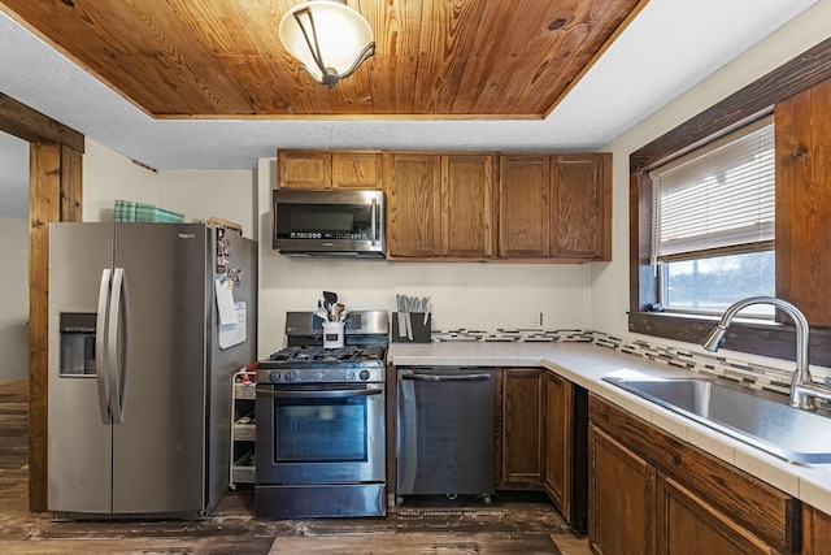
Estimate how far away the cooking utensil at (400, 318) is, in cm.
295.9
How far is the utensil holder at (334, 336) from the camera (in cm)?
279.7
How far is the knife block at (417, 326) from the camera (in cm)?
294.9
